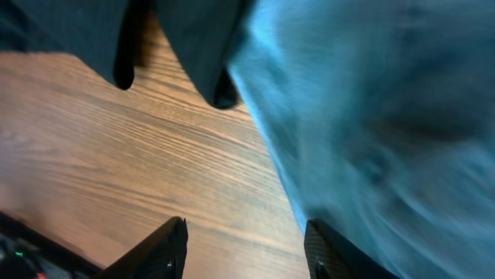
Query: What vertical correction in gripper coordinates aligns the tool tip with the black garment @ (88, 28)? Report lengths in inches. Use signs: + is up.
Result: 2.7
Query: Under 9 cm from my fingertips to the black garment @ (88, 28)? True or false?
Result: False
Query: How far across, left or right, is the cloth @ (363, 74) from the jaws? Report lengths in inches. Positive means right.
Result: 2.7
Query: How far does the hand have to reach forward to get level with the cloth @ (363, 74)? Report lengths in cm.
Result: 7.8
